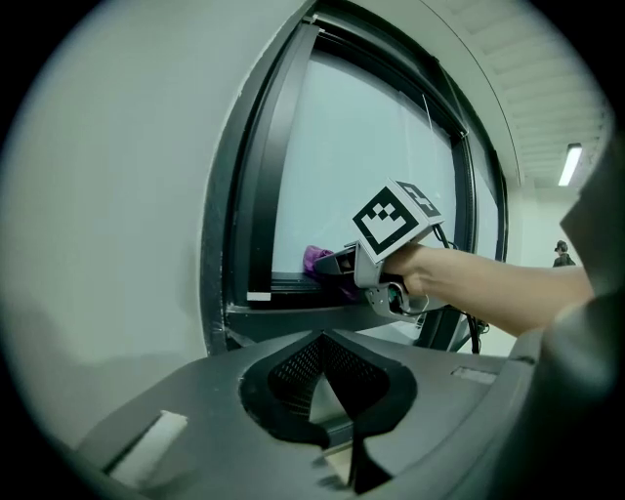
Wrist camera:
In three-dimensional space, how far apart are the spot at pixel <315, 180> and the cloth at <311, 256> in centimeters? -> roughly 16.6 centimetres
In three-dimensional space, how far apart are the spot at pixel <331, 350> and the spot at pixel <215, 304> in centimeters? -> roughly 17.0 centimetres
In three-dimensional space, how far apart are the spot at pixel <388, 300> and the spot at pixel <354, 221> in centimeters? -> roughly 10.2 centimetres
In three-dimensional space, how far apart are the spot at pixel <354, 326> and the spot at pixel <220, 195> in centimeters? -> roughly 31.6 centimetres
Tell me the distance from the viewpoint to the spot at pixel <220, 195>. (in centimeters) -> roughly 16.5 centimetres
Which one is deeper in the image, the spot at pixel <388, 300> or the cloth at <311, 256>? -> the cloth at <311, 256>
